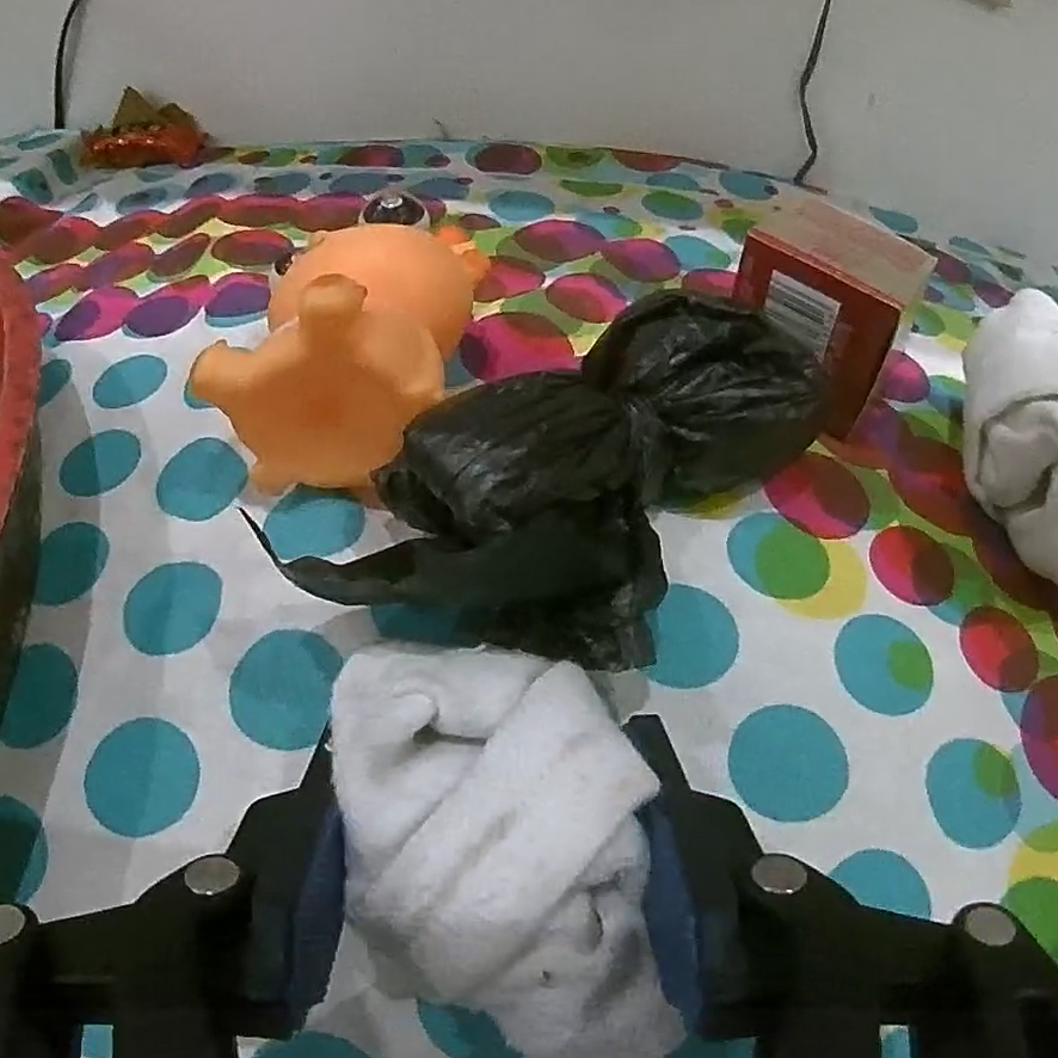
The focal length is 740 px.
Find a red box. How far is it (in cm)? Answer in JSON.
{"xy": [828, 275], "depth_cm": 15.4}
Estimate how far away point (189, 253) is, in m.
0.24
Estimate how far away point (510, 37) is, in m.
0.26
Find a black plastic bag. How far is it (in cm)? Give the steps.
Location: (529, 479)
Opposite edges: (493, 383), (648, 613)
Size in the image = √((648 - 493)² + (613 - 383)²) = 277 px
Physical size ≈ 4.9 cm
Depth = focal length × physical size / size in the image = 740 × 4.9 / 277 = 13.1 cm
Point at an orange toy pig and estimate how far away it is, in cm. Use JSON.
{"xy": [369, 312], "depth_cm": 13.1}
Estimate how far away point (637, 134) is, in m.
0.28
